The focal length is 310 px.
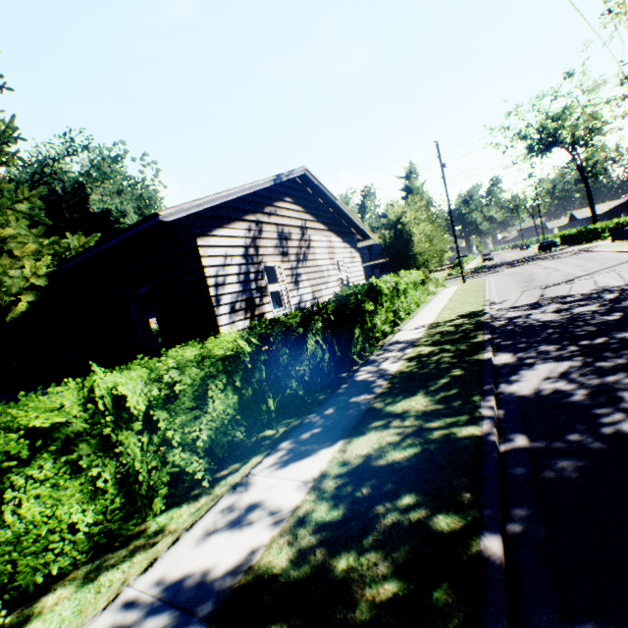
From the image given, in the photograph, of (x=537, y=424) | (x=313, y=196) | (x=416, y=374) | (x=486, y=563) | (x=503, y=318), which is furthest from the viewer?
(x=313, y=196)

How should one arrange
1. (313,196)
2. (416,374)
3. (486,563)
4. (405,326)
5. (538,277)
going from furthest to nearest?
(538,277)
(405,326)
(313,196)
(416,374)
(486,563)

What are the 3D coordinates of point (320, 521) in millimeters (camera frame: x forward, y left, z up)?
(3355, -68, -2218)

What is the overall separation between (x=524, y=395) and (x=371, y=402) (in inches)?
102

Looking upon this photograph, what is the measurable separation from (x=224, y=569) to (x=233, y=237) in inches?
269

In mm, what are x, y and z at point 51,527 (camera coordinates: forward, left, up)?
(3154, 2637, -2144)

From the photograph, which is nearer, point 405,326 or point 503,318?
point 503,318

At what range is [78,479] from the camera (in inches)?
139

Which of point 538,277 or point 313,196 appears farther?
point 538,277

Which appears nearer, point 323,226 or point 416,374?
point 416,374

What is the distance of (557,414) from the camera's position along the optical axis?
4504mm

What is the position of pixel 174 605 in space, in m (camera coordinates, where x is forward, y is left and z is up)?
(2.77, 1.23, -2.58)

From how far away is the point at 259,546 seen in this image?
3.22m

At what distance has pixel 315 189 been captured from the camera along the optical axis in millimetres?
12234

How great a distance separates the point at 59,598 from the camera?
3283 mm

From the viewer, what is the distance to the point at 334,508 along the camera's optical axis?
3.50 meters

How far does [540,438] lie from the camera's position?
4.07m

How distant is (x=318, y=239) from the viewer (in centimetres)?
1223

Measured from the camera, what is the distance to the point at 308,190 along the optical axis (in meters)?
12.2

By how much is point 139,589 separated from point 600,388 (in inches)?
262

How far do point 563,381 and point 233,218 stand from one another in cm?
791

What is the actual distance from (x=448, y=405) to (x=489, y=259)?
207 feet

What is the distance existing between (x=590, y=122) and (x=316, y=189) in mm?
51610
